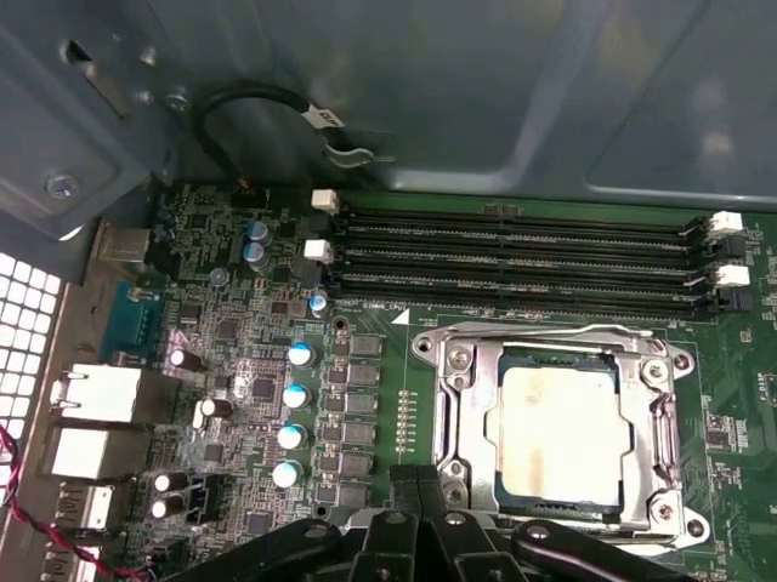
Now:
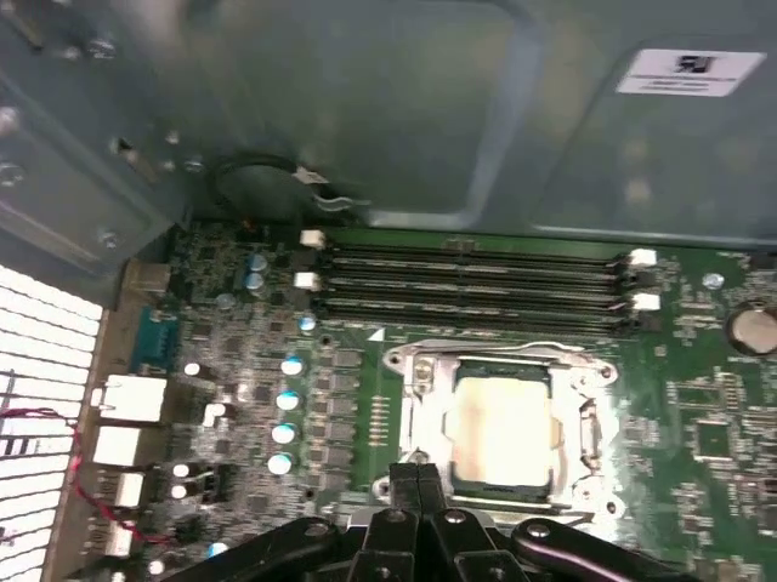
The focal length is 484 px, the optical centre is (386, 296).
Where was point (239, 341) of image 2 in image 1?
[235, 324]
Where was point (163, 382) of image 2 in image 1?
[136, 372]
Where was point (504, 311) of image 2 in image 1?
[554, 288]
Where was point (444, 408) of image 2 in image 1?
[486, 405]
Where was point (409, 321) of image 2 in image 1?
[441, 301]
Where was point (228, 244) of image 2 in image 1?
[223, 210]
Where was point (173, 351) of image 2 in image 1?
[154, 336]
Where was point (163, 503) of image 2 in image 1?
[142, 523]
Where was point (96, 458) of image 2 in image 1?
[55, 469]
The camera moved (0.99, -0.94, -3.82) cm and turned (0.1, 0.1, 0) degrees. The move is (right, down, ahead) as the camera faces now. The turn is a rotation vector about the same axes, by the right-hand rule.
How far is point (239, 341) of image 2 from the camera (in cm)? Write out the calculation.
In image 1: (235, 324)
Lens distortion: small
Corrected for the turn = (235, 324) rotated by (-0.1, -0.1, 0) degrees = (234, 325)
Disparity in y = 325 - 341 = -16 px
Pixels from centre = 325 - 296 = 29 px
Depth = (focal length × move down - pixels from centre × move ahead) / disparity = (484 × (-0.94) - 29 × (-3.82)) / (-16) = (-454.96 - (-110.78)) / (-16) = -344.18 / (-16) = 21.5 cm
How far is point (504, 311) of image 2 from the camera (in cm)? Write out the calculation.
In image 1: (554, 288)
Lens distortion: small
Corrected for the turn = (554, 288) rotated by (-0.1, -0.1, 0) degrees = (553, 289)
Disparity in x = 553 - 504 = 49 px
Pixels from centre = 553 - 386 = 167 px
Depth = (focal length × move right - pixels from centre × move ahead) / disparity = (484 × 0.99 - 167 × (-3.82)) / 49 = (479.16 - (-637.94)) / 49 = 1117.1 / 49 = 22.8 cm
